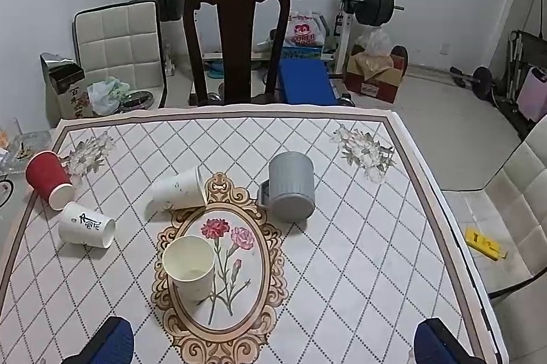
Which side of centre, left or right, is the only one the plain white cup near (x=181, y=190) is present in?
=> left
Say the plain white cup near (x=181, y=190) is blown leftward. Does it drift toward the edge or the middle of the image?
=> the edge
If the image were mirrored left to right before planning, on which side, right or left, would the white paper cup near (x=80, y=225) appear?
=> right
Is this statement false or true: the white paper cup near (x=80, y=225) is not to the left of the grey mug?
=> false
